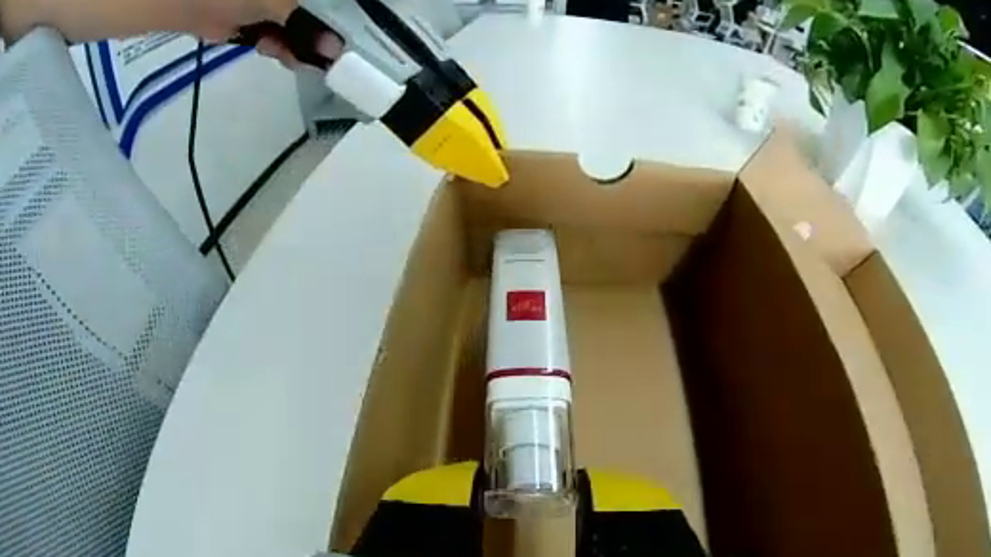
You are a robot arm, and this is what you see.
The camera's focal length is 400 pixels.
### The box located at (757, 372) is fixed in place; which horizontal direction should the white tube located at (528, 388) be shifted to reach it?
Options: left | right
right

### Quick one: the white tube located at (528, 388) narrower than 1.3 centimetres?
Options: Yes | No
No

